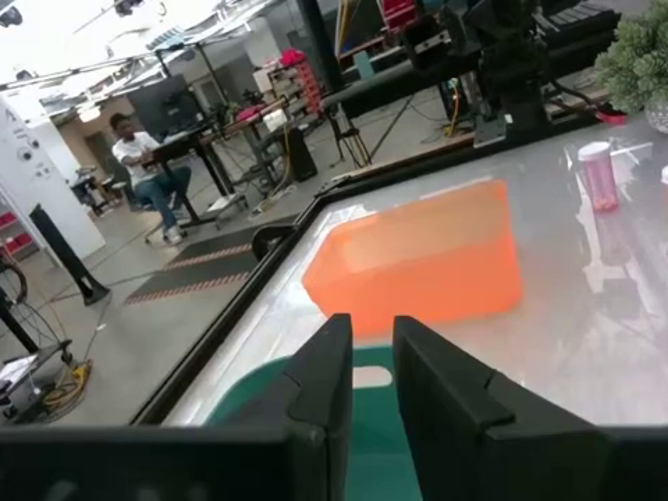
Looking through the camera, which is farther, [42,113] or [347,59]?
[42,113]

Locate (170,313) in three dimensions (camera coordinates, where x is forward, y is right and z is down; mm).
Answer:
(2720, -991, 384)

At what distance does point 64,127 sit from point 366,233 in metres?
5.431

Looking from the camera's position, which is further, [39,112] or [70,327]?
[39,112]

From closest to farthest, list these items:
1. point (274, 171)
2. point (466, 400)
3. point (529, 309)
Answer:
point (466, 400) < point (529, 309) < point (274, 171)

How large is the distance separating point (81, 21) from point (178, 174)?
183.6 cm

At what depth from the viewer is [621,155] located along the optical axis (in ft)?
1.763

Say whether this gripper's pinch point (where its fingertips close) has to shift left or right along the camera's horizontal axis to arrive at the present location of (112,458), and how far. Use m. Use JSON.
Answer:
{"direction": "left", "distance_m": 0.027}

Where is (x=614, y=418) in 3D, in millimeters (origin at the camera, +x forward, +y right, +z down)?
(268, 169, 101)

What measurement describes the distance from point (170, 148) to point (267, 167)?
2.958 feet

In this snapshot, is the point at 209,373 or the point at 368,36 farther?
the point at 368,36

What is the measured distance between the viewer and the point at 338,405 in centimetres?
6.7

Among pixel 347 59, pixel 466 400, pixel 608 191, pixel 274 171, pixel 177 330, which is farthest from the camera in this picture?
pixel 274 171

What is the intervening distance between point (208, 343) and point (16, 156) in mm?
4752

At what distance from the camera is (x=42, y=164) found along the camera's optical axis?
4.457 m

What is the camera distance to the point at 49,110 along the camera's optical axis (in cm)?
464.6

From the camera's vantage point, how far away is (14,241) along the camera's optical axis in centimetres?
454.9

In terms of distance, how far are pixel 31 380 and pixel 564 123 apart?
3145mm

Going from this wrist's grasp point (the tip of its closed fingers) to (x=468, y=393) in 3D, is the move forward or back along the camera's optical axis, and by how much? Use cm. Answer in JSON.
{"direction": "back", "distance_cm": 4.2}

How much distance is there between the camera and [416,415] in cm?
8.4

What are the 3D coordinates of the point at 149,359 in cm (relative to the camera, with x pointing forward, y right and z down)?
(232.4, -95.8, 56.8)

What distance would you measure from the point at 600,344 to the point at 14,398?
3240 mm

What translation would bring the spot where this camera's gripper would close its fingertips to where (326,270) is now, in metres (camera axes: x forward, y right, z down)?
(0.365, -0.018, 0.001)

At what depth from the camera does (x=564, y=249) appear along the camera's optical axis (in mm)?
435

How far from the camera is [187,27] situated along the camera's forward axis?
456.0 centimetres

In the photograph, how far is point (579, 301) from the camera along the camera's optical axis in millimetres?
367

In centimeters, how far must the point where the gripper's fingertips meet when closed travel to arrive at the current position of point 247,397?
17.9
